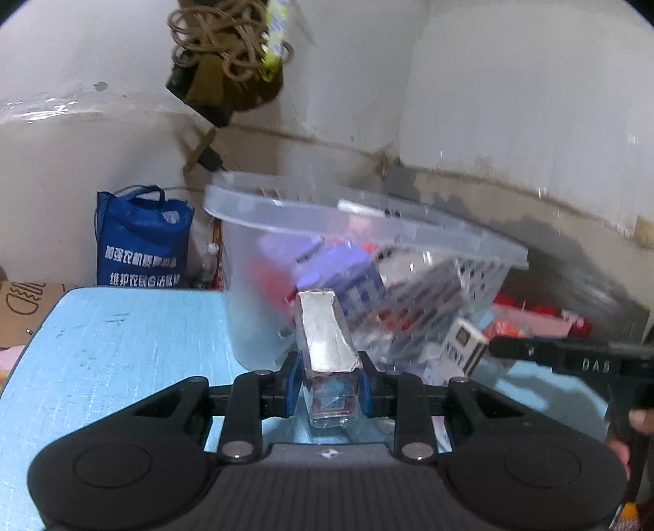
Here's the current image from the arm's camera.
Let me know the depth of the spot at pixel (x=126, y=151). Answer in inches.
I'd estimate 24.0 in.
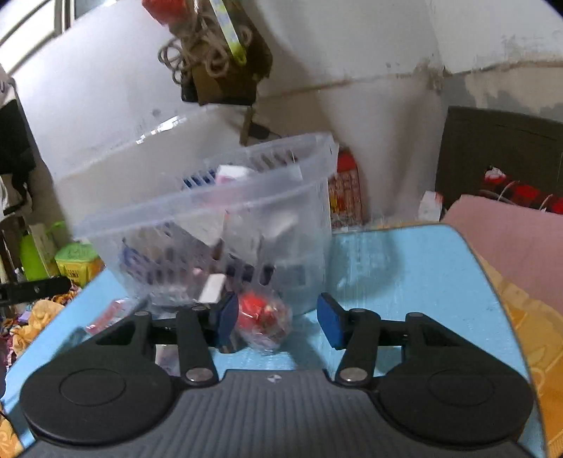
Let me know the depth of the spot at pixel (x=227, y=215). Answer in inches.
I'd estimate 6.6 in.
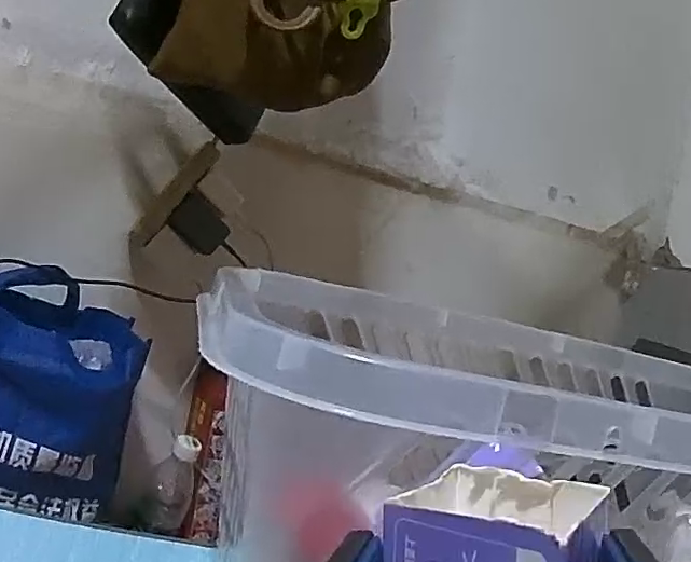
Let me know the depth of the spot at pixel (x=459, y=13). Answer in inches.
I'd estimate 43.0 in.
